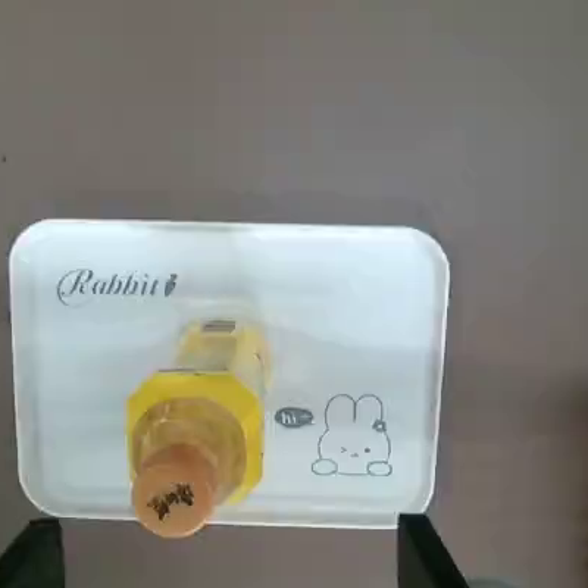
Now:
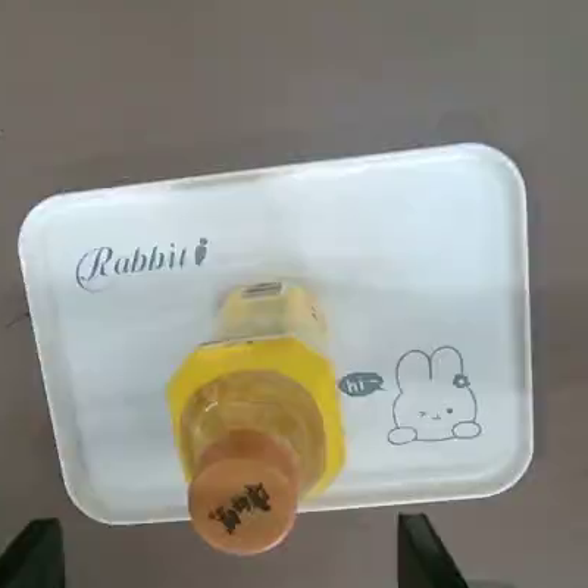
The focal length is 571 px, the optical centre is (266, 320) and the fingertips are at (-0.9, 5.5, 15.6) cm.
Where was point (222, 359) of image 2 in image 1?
[173, 385]
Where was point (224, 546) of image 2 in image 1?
[154, 528]
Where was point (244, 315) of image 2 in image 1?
[199, 347]
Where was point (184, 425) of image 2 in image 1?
[135, 434]
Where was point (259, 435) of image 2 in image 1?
[193, 449]
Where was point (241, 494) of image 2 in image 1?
[172, 490]
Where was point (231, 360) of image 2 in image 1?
[180, 387]
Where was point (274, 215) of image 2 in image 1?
[237, 263]
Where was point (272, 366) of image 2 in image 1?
[212, 396]
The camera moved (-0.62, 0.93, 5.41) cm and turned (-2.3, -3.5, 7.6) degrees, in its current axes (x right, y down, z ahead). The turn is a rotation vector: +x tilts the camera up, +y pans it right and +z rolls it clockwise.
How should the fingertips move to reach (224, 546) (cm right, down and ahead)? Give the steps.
In image 1: (154, 528)
Lens distortion: small
Without the rotation = (154, 528) rotated by (2.3, 3.5, -7.6) degrees = (217, 511)
Disparity in y = 511 - 546 = -35 px
Pixels from centre = 511 - 320 = 191 px
Depth = (focal length * move down - pixels from centre * move ahead) / disparity = (571 * 0.93 - 191 * 5.41) / (-35) = (531.03 - 1033.31) / (-35) = -502.28 / (-35) = 14.4 cm
Right of the camera = (x - centre x) * depth / focal length = (224 - 266) * 14.4 / 571 = -1.1 cm
Down from the camera = (y - centre y) * depth / focal length = (546 - 320) * 14.4 / 571 = 5.7 cm
Offset = (right, down, depth) - fingertips = (-1.1, 5.7, 14.4) - (-0.9, 5.5, 15.6) = (-0.2, 0.2, -1.2) cm
Between the fingers? yes
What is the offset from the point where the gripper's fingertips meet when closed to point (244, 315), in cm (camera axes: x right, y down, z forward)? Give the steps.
In image 1: (199, 347)
Lens distortion: small
Without the rotation = (199, 347) rotated by (2.3, 3.5, -7.6) degrees = (237, 330)
Disparity in y = 330 - 315 = 15 px
Pixels from centre = 330 - 320 = 10 px
Depth = (focal length * move down - pixels from centre * move ahead) / disparity = (571 * 0.93 - 10 * 5.41) / 15 = (531.03 - 54.1) / 15 = 476.93 / 15 = 31.8 cm
Right of the camera = (x - centre x) * depth / focal length = (244 - 266) * 31.8 / 571 = -1.2 cm
Down from the camera = (y - centre y) * depth / focal length = (315 - 320) * 31.8 / 571 = -0.3 cm
Offset = (right, down, depth) - fingertips = (-1.2, -0.3, 31.8) - (-0.9, 5.5, 15.6) = (-0.3, -5.8, 16.2) cm
Between the fingers? no
